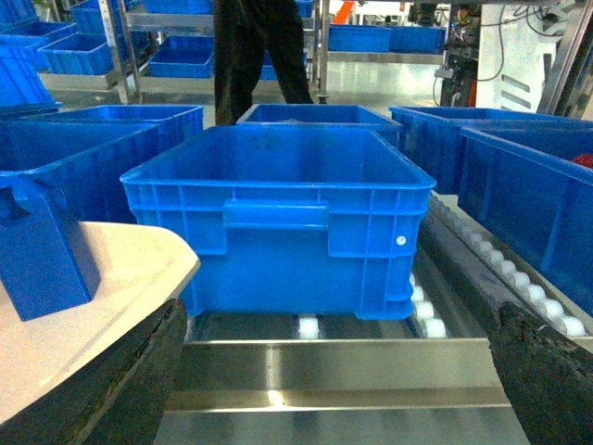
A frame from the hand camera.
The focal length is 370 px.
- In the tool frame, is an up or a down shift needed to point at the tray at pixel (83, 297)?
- down
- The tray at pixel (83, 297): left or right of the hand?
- left
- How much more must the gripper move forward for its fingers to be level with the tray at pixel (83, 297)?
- 12.9 cm
